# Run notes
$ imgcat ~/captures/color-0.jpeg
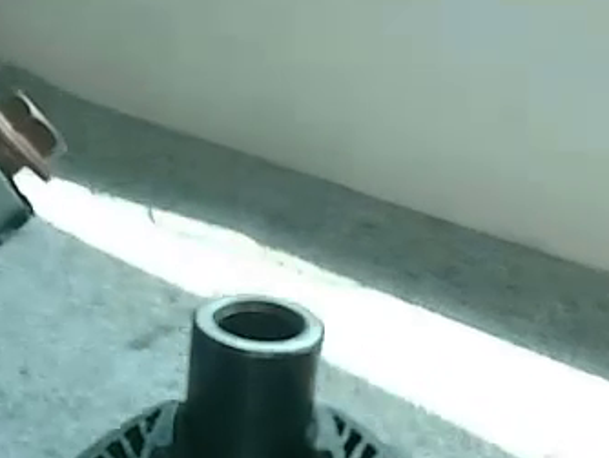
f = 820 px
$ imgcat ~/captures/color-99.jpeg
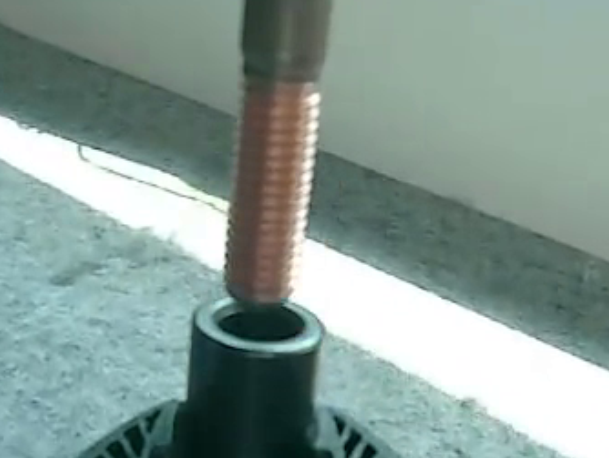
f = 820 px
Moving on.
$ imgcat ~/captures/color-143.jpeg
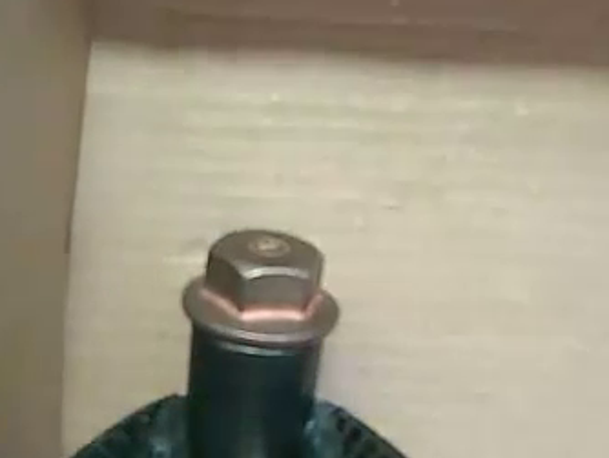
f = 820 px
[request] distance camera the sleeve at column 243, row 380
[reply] ~10.7 cm
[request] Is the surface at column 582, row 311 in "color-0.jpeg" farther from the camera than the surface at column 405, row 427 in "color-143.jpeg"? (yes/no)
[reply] yes
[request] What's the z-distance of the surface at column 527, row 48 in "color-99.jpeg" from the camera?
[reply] ~46.3 cm
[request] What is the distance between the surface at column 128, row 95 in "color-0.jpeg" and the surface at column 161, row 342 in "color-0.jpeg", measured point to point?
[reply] ~34.4 cm
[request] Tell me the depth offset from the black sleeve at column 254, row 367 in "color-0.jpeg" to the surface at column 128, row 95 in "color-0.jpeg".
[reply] ~57.6 cm
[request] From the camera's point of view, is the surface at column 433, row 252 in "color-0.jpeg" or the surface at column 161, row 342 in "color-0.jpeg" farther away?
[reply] the surface at column 433, row 252 in "color-0.jpeg"
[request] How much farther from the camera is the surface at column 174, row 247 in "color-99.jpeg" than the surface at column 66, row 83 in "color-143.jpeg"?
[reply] 29.5 cm
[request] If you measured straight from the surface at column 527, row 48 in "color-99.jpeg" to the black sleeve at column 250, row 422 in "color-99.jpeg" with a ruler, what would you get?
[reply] ~39.8 cm
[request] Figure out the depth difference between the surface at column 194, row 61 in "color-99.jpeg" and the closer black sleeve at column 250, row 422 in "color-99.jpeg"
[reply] ~48.7 cm
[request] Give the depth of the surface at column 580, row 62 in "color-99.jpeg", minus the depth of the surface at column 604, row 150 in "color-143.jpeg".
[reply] 31.2 cm
